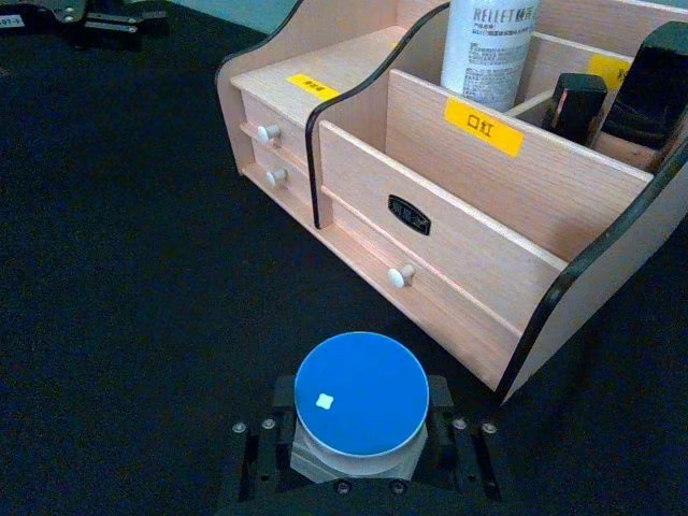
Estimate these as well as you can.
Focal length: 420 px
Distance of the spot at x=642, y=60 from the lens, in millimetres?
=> The spot at x=642, y=60 sits about 174 mm away.
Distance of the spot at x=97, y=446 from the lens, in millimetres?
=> The spot at x=97, y=446 sits about 212 mm away.
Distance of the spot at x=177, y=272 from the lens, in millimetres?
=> The spot at x=177, y=272 sits about 293 mm away.
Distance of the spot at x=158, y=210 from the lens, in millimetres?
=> The spot at x=158, y=210 sits about 340 mm away.
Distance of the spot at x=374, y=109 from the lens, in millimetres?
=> The spot at x=374, y=109 sits about 273 mm away.
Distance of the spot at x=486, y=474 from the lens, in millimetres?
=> The spot at x=486, y=474 sits about 123 mm away.
